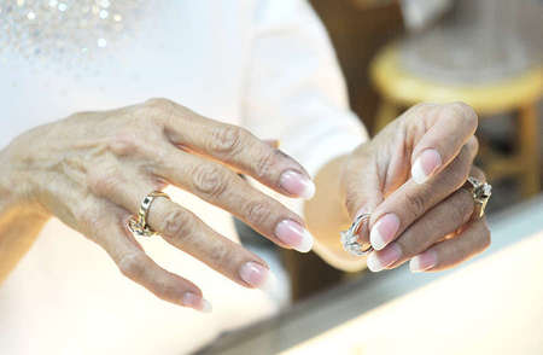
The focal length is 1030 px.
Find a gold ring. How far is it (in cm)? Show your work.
Location: (142, 214)
Endpoints: (135, 234), (156, 191)
Size in pixels = sqrt((156 - 135)**2 + (234 - 191)**2) = 48 px
Physical size ~ 2.2 cm
Depth = focal length * physical size / size in pixels = 1030 * 2.2 / 48 = 47.2 cm
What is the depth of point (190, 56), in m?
0.63
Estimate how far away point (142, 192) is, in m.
0.47
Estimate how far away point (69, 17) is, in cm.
55.3
